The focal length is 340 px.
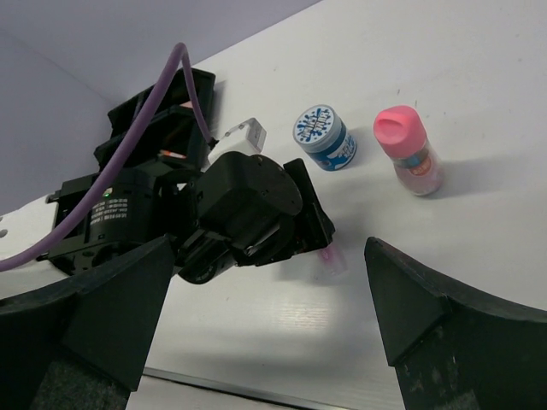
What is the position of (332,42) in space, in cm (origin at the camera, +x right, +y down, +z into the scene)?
(9.3, -28.8, 59.9)

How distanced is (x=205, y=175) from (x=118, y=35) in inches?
29.90

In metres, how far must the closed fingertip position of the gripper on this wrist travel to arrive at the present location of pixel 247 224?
0.103

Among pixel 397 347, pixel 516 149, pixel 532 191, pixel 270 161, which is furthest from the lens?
pixel 516 149

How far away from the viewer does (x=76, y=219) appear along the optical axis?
207mm

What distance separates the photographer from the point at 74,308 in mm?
80

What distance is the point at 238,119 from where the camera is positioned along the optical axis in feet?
2.172

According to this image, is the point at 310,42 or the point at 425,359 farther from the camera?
the point at 310,42

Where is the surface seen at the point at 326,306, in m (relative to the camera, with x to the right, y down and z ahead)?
(0.055, 0.125, 0.405)

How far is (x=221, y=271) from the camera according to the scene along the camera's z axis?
286 millimetres

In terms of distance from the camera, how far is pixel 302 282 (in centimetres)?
43.6

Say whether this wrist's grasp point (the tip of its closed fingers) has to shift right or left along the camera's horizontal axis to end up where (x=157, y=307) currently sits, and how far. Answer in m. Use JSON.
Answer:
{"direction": "left", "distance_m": 0.043}

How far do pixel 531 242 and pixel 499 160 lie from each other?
0.096 m

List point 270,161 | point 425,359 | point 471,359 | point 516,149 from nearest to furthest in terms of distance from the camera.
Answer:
1. point 471,359
2. point 425,359
3. point 270,161
4. point 516,149

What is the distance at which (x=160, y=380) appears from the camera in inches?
19.42

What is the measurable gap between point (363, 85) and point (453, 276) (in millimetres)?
313

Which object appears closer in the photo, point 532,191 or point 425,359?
point 425,359

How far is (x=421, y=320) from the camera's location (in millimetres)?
89

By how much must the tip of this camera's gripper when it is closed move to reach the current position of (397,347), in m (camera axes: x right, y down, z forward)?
(0.044, 0.028, -0.041)

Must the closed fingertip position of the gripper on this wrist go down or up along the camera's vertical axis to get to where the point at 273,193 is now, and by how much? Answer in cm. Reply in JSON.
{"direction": "up", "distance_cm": 2.6}

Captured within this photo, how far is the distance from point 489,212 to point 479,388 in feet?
1.095

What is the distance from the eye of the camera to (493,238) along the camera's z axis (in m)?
0.336

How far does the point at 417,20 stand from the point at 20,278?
0.583m

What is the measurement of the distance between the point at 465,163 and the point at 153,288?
372 millimetres

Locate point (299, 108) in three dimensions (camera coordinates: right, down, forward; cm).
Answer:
(3.2, -16.1, 57.5)

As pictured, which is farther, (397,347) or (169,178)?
(169,178)

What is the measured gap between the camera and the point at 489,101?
15.59 inches
